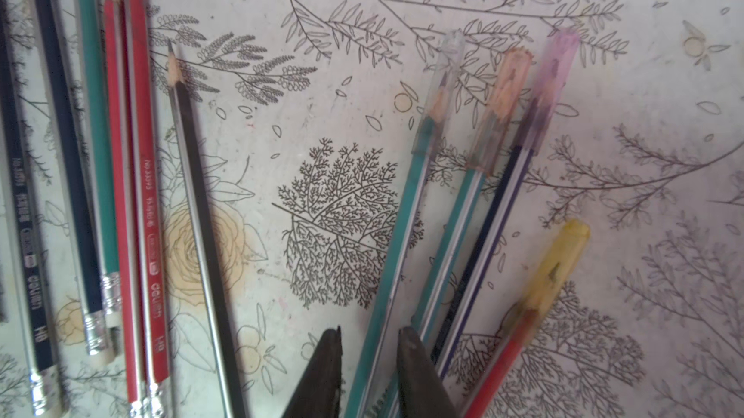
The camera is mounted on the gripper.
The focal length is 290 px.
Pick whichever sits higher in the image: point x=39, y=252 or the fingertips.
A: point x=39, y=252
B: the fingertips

A

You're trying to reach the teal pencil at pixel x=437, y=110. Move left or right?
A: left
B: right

B

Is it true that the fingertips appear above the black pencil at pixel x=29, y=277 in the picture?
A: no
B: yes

A

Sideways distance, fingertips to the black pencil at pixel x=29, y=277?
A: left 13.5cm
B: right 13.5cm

A

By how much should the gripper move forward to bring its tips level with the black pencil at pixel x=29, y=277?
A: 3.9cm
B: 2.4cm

B

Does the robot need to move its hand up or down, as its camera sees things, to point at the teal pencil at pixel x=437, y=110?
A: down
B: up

B

